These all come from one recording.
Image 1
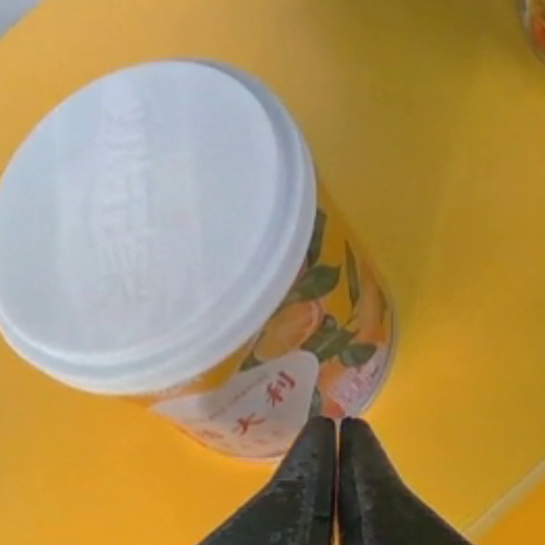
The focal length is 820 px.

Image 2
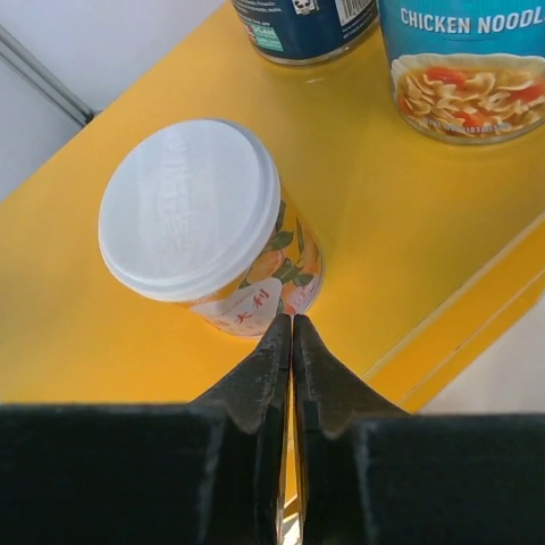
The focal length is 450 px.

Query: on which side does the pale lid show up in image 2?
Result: left
